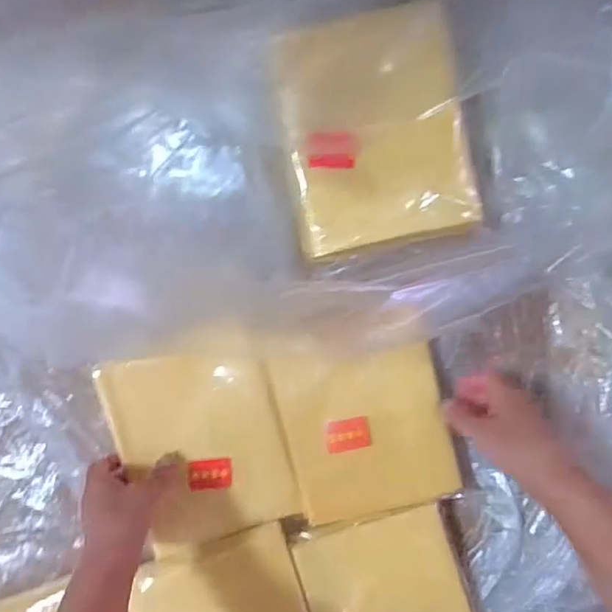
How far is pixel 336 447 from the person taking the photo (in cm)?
53.1

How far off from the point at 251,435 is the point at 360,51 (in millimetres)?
361

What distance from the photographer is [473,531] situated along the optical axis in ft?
1.866

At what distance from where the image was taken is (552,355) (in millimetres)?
581

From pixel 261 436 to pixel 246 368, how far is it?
0.225ft

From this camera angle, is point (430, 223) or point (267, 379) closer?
point (430, 223)

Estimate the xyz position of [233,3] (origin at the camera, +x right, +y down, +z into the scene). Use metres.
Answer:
(-0.068, -0.288, 0.546)

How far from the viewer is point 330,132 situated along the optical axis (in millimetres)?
483

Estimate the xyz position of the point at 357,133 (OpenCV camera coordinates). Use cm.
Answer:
(4.6, -14.7, 48.4)

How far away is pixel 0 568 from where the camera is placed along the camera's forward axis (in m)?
0.543

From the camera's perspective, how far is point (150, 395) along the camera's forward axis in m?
0.534

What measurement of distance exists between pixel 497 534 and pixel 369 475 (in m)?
0.154

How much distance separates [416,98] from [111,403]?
1.280 feet

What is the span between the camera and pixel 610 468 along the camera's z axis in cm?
55.4

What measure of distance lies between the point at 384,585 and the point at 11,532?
0.376 m

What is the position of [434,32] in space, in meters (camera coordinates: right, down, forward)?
(0.108, -0.226, 0.469)

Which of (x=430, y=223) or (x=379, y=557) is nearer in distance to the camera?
(x=430, y=223)

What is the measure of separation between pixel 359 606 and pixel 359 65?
1.651 feet

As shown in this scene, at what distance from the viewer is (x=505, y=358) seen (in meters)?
0.577

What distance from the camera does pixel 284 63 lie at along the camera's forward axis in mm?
469
